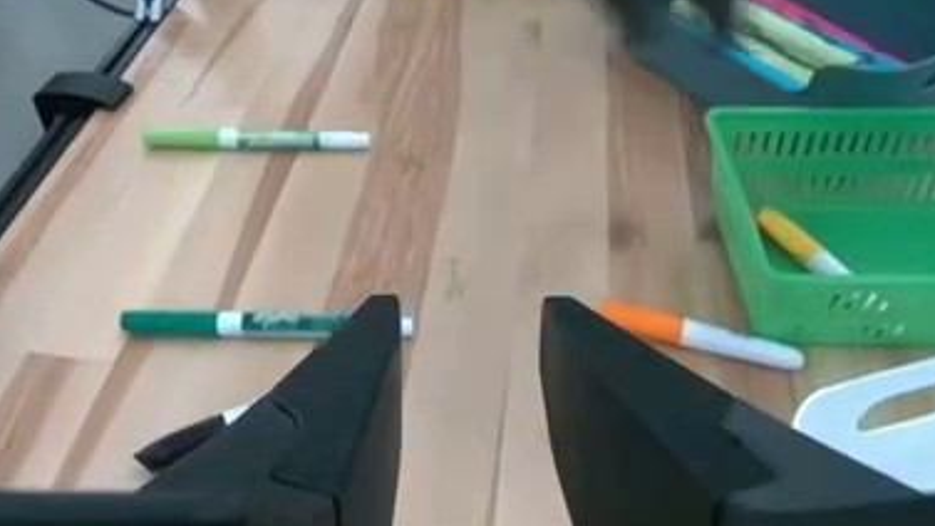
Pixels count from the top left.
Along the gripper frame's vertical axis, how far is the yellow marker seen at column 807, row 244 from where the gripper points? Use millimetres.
down by 106 mm
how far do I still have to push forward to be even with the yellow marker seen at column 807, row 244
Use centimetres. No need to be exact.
26 cm
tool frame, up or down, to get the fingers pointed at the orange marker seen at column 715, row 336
down
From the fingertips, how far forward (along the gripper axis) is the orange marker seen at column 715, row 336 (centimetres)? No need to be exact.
21 cm
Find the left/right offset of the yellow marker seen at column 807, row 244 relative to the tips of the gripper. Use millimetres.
right by 188 mm
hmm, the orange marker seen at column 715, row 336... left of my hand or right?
right
